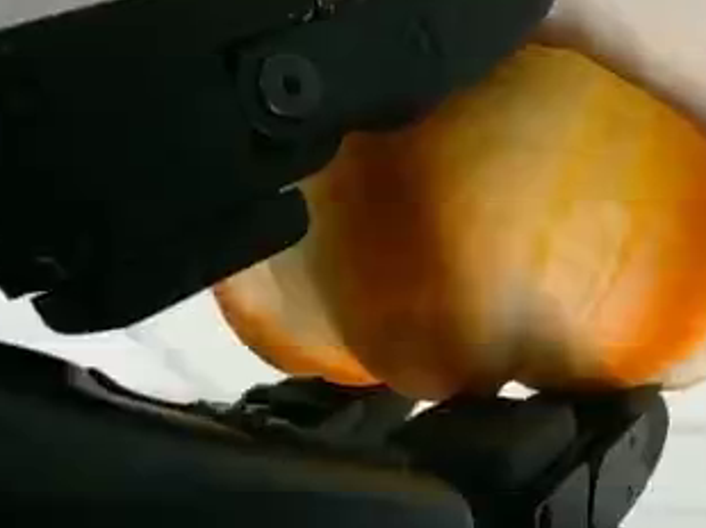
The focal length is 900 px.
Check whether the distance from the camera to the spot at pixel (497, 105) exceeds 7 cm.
yep
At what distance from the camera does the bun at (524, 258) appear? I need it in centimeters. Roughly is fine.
12 cm
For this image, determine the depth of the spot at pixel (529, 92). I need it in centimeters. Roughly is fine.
12 cm
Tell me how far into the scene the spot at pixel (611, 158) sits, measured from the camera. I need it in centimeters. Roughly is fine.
12 cm
